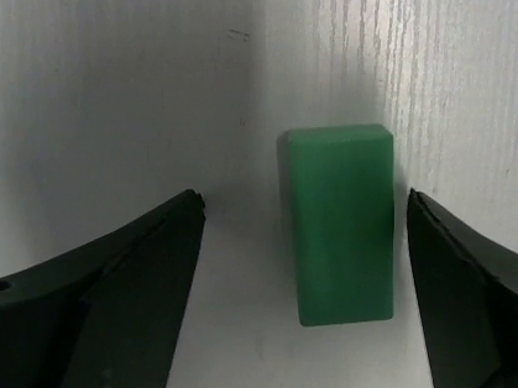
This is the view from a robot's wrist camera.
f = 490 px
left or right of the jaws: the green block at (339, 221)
right
